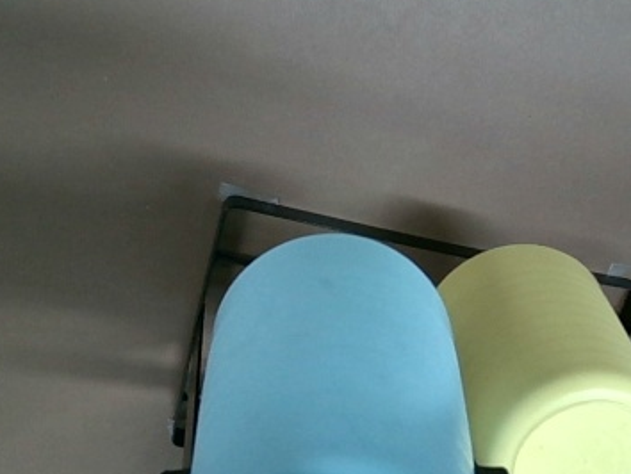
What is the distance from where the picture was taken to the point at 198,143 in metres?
0.312

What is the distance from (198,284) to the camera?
1.107ft

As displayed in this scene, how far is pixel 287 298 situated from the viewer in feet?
0.529

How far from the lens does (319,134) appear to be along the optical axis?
318mm

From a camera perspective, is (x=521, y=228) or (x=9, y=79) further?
(x=521, y=228)

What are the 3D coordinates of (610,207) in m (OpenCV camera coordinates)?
(0.155, -0.016, 0.351)

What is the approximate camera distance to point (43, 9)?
0.936ft

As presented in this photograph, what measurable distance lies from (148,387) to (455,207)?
178 mm

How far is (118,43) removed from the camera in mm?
293

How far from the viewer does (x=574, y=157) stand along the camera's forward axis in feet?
1.110

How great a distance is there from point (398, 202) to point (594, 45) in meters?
0.120

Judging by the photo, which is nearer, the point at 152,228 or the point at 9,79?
the point at 9,79

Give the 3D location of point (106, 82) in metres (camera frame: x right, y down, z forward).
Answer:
(-0.087, -0.065, 0.298)

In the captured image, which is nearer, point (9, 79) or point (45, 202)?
point (9, 79)

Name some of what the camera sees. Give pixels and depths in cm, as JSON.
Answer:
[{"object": "blue cup", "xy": [330, 424], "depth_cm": 12.6}, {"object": "yellow cup", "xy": [560, 389], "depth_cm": 20.8}]

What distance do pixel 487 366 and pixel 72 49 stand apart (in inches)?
8.18

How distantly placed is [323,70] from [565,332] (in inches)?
6.15

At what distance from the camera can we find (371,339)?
0.148 m
